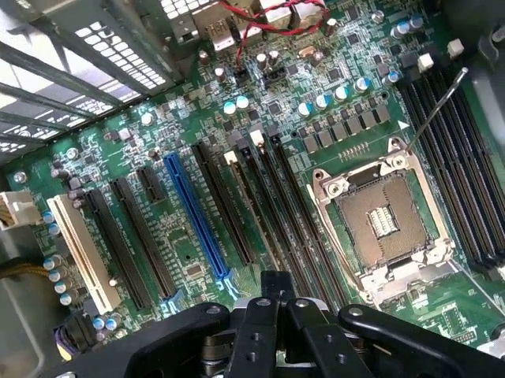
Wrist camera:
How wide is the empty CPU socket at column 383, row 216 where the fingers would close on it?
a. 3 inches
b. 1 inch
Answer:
a
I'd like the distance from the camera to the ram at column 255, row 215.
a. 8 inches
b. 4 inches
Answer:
a
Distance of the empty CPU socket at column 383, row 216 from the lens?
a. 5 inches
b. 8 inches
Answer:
b
